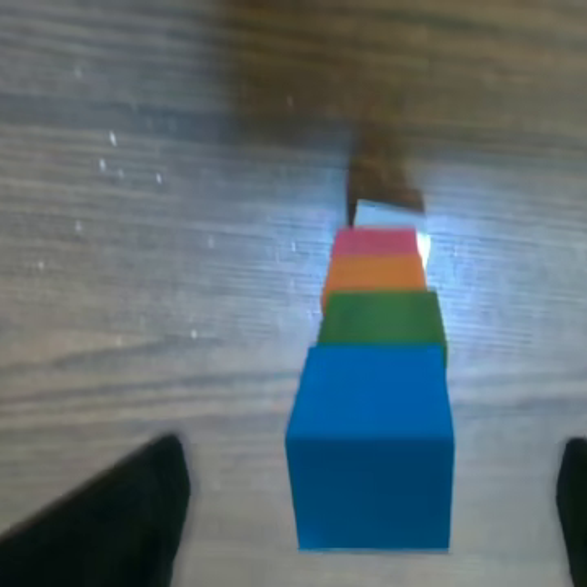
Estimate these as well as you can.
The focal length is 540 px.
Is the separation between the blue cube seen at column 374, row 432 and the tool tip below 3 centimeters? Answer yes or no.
yes
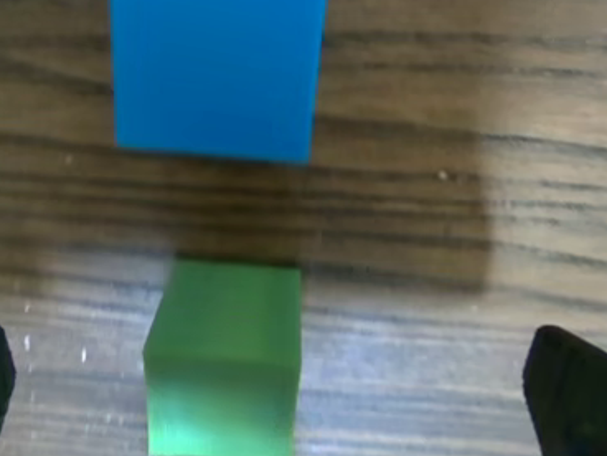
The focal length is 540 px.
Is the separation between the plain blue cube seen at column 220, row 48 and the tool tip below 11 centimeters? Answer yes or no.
yes
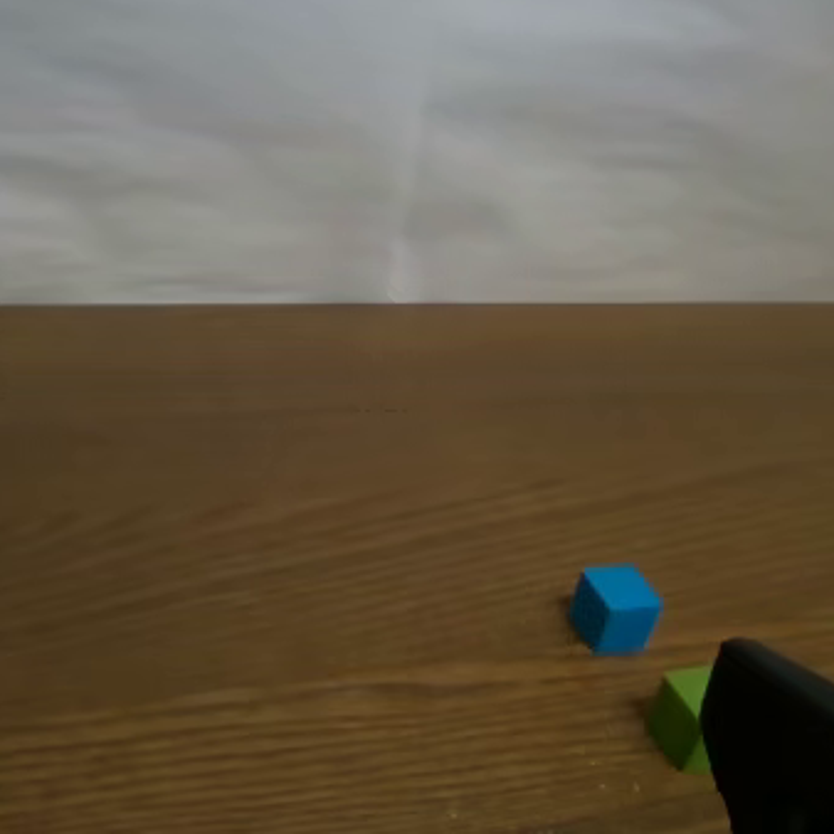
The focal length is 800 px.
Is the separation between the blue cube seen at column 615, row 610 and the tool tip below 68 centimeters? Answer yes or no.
yes
